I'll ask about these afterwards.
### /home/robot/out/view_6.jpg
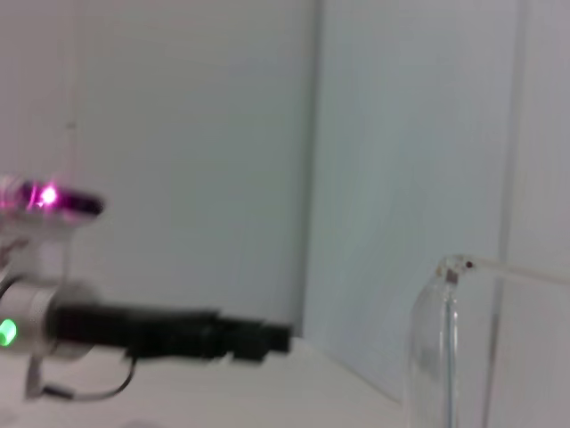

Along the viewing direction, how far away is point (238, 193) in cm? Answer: around 84.4cm
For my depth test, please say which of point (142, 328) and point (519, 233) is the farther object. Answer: point (519, 233)
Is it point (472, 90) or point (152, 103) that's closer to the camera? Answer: point (472, 90)
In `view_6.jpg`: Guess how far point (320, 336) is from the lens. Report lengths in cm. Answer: around 88.5cm
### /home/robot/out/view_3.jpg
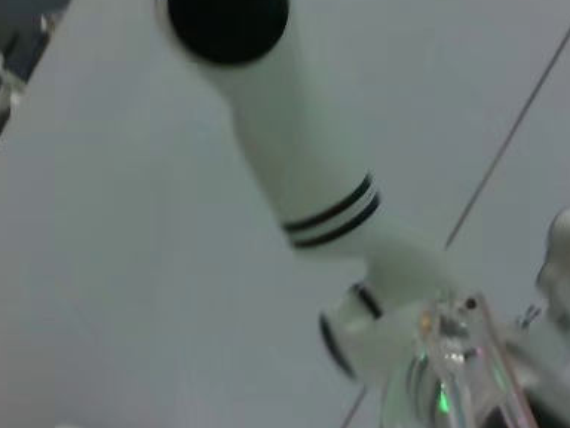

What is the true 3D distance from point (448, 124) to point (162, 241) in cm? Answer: around 26.9cm
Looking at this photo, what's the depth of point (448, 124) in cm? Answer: around 78.5cm
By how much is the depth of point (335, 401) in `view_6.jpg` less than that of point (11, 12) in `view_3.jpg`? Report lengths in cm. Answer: 317.8cm
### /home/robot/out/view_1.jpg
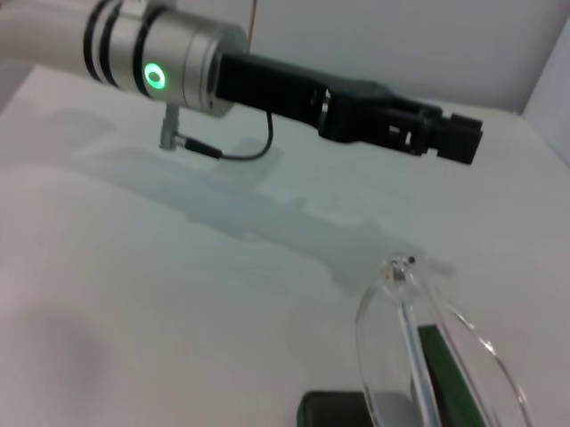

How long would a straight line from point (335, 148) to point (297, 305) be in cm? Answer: around 24.0cm
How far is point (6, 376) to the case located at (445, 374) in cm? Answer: around 21.8cm
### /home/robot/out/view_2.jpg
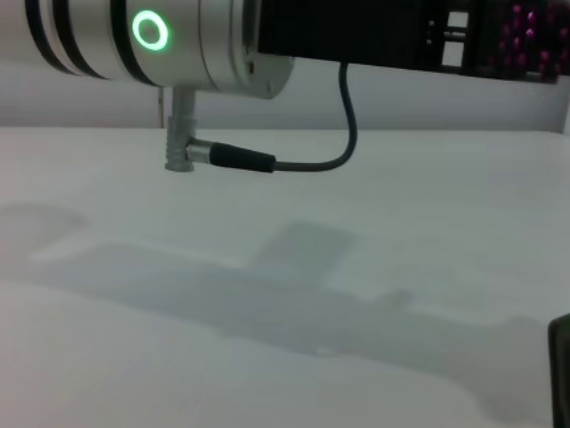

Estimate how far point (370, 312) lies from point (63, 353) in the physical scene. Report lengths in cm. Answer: around 14.9cm
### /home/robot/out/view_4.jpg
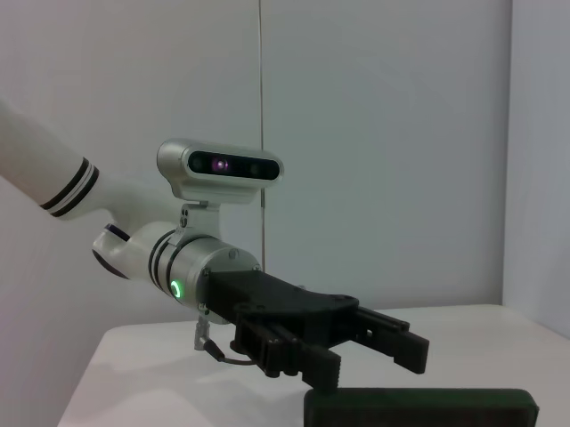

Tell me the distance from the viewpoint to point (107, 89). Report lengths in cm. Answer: around 71.3cm
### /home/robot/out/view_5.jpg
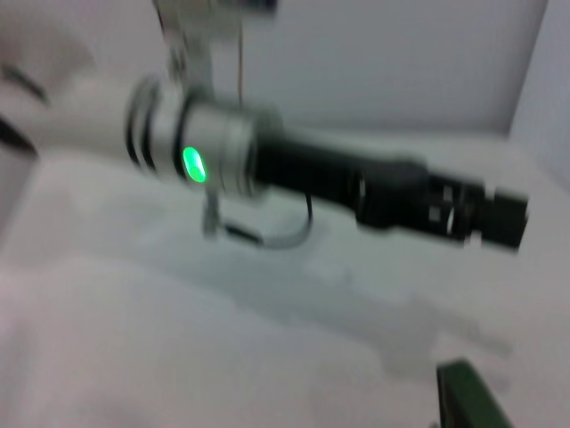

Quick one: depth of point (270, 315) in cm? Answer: around 41.9cm
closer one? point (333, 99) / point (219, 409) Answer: point (219, 409)
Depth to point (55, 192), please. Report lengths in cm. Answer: around 54.0cm
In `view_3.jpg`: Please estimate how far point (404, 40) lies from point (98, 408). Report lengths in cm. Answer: around 41.6cm
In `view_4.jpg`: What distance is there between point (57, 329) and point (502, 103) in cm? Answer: around 72.3cm
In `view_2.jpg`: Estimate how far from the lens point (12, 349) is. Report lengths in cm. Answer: around 34.2cm
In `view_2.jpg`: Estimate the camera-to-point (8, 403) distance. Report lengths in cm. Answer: around 30.5cm
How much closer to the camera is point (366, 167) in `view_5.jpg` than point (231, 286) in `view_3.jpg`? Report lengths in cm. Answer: 52.0cm
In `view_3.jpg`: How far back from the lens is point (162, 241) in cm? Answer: around 78.1cm
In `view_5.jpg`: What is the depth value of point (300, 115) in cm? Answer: around 71.7cm
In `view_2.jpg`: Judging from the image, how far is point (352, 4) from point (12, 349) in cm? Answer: around 20.8cm
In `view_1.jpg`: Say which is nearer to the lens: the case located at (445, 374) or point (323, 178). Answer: the case located at (445, 374)
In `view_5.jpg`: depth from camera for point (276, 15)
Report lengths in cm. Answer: around 63.9cm
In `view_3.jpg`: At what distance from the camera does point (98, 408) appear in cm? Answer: around 78.7cm
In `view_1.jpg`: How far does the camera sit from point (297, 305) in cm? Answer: around 36.6cm
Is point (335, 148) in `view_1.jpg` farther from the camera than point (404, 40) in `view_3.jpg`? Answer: no
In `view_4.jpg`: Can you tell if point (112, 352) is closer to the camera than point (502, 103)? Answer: yes
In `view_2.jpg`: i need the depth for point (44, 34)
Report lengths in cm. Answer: around 26.9cm
